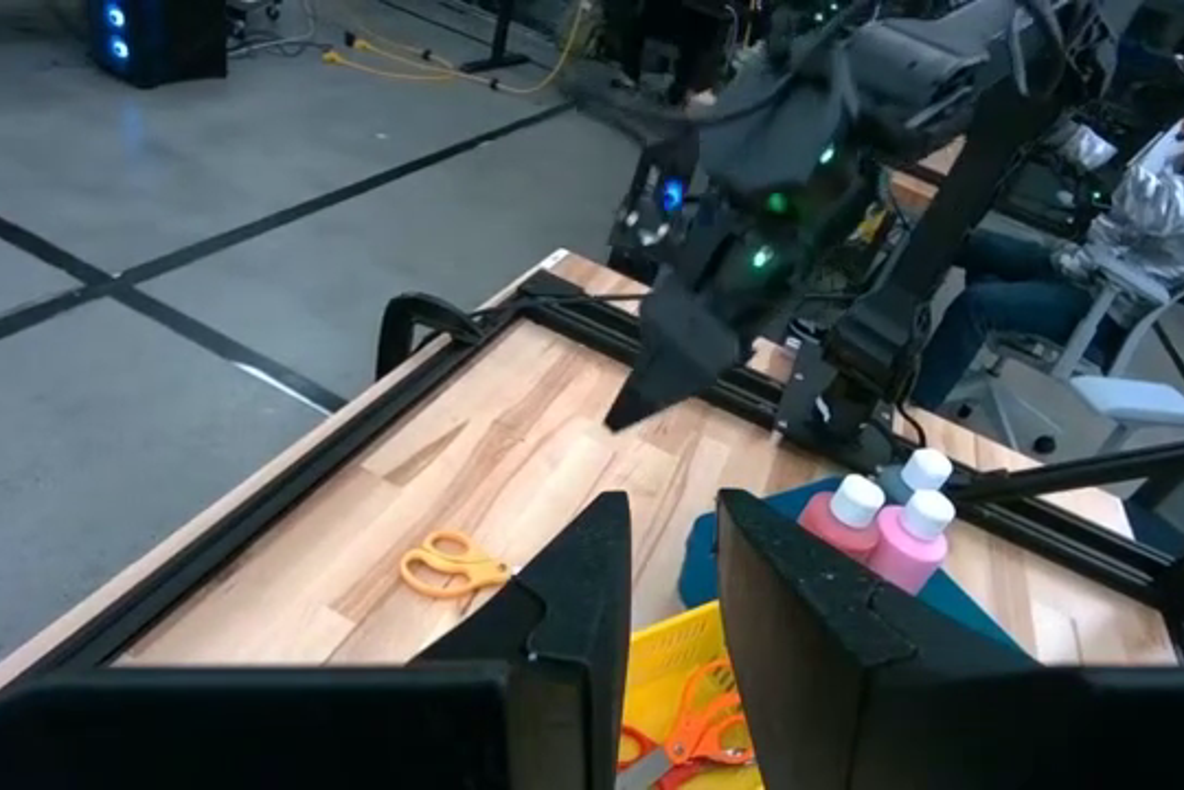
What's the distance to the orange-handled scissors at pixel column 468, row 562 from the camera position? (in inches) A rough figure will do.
20
